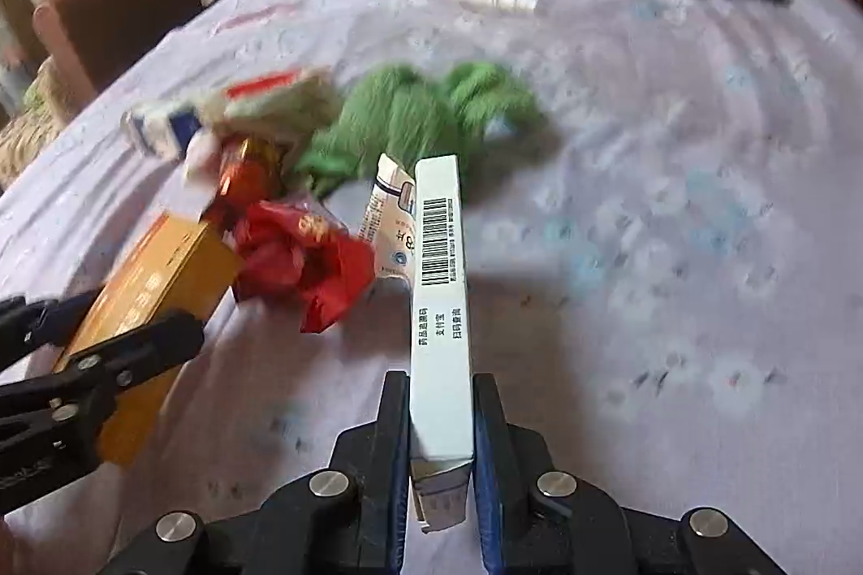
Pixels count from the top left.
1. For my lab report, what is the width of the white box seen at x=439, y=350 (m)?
0.013 m.
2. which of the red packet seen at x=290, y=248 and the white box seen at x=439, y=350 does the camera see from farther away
The red packet.
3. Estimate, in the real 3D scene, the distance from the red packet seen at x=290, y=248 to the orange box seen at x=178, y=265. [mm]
44 mm.
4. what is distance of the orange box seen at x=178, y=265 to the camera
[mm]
167 mm.
